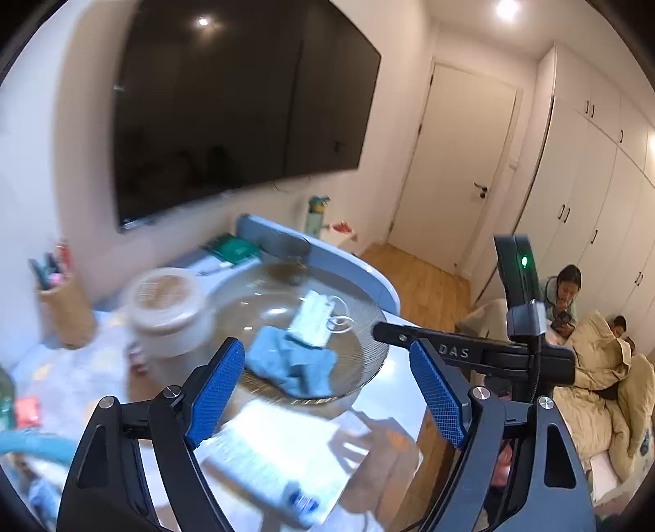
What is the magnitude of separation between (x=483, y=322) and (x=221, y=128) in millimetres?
1508

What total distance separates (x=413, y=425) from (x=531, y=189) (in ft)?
6.490

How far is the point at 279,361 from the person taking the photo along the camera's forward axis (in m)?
0.345

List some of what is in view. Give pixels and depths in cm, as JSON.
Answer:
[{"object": "cloth", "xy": [293, 364], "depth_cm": 33.5}, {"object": "jar", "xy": [168, 311], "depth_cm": 13.8}]

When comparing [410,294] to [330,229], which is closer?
[330,229]

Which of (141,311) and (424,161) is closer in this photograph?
(141,311)

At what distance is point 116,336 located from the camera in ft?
0.956

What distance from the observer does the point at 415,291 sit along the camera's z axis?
6.631 ft

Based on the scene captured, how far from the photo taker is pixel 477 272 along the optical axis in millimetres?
2167

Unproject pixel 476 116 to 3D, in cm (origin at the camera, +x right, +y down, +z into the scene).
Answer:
(137.0, -142.0, 164.1)

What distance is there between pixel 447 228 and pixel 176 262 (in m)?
2.375

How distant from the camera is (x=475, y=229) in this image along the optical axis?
211.5cm

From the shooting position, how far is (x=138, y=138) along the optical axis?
24.1 cm

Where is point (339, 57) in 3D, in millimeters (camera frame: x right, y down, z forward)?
(45, -635, 535)

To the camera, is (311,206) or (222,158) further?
(311,206)

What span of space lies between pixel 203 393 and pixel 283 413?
18.9cm

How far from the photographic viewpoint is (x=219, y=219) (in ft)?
1.945

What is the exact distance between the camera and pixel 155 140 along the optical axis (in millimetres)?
267
